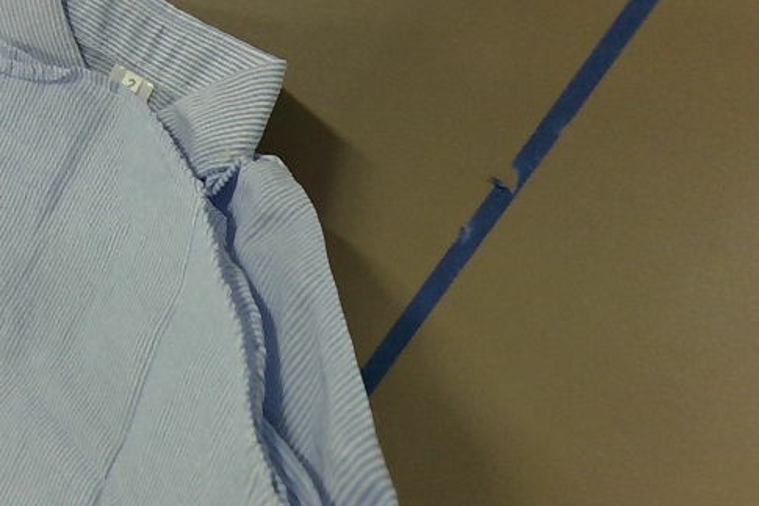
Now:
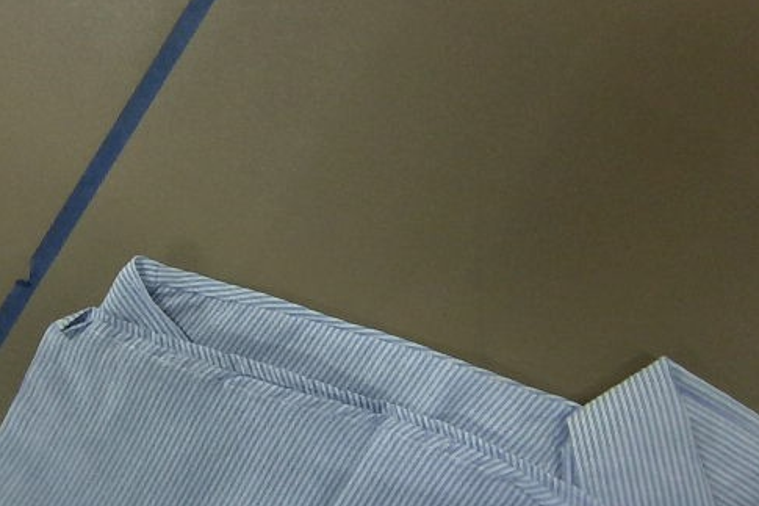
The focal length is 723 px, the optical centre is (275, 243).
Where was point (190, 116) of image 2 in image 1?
out of view
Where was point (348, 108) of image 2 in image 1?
out of view
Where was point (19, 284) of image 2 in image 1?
out of view
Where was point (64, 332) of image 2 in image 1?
out of view
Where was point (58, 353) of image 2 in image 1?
out of view
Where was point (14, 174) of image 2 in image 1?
out of view
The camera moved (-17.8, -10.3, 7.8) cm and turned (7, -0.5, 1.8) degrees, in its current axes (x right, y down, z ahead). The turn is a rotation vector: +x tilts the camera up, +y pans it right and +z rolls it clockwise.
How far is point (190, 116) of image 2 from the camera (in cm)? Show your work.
In image 1: out of view, so can't triangulate
Estimated depth ≈ 31.5 cm
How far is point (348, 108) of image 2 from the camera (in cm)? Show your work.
In image 1: out of view, so can't triangulate
Estimated depth ≈ 30.5 cm
